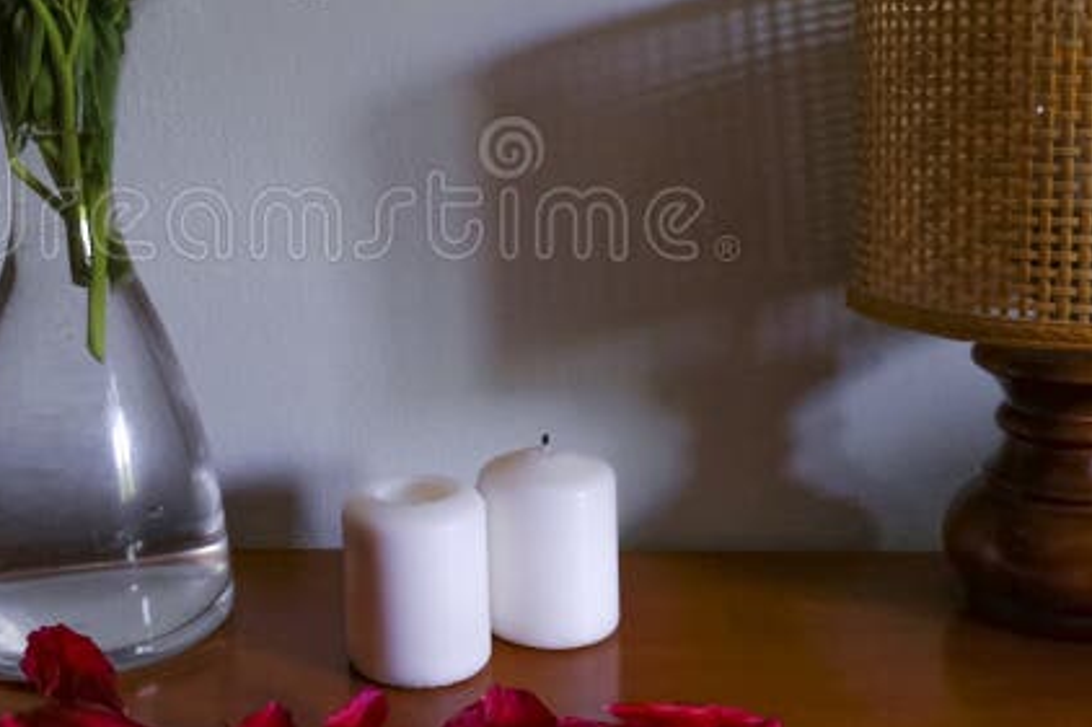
Q1. Which would the camera see as farther away: the point at (291, 221) or the glass vase?
A1. point at (291, 221)

Q2. What's the distance between the second white candle at pixel (552, 547) and the table lamp at pixel (1085, 208), in inches? Digits only.
A2. 9.1

Q3. What depth does the camera see the point at (1002, 47) at, in inches? Digits only.
A3. 20.1

Q4. Find the depth of the white candle at pixel (415, 583). In inches, please. Digits only.
A4. 21.2

